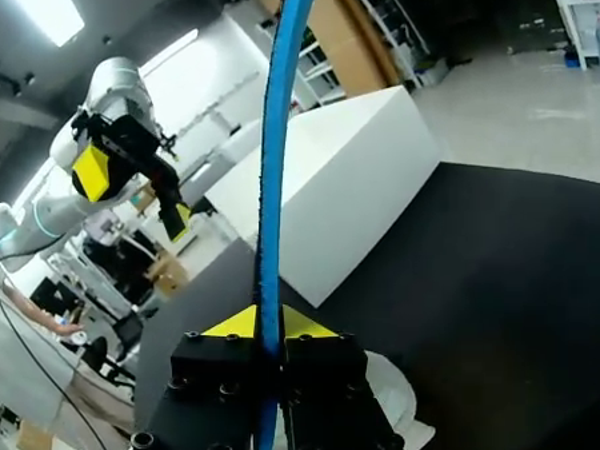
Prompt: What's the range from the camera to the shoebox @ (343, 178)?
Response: Roughly 0.332 meters.

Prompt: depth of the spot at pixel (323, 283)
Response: Roughly 0.357 meters.

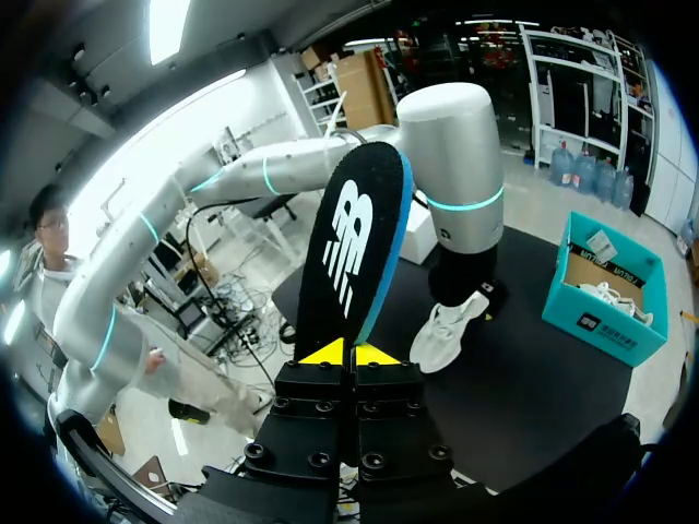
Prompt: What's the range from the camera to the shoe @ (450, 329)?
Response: Roughly 0.435 meters.

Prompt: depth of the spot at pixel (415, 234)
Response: Roughly 0.615 meters.

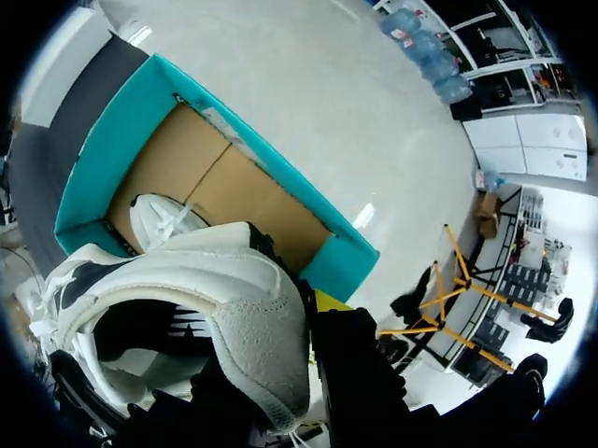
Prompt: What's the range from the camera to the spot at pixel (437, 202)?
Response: Roughly 1.572 meters.

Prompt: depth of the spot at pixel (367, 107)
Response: Roughly 1.225 meters.

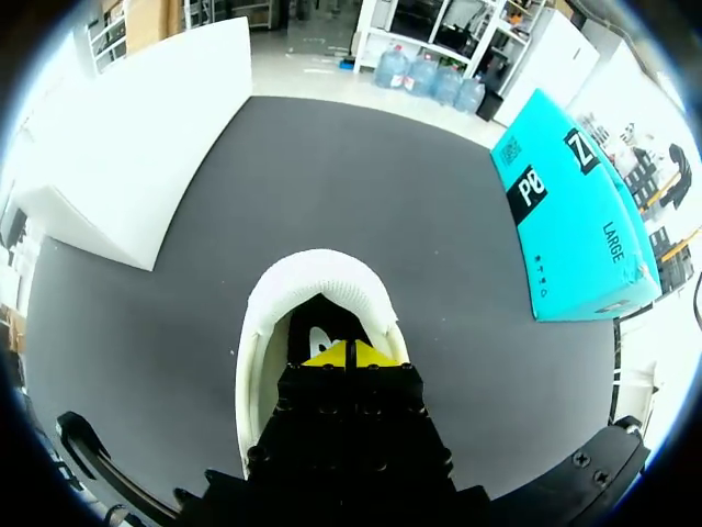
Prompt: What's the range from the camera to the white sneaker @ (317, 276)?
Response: Roughly 0.091 meters.

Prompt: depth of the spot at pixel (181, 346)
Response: Roughly 0.142 meters.

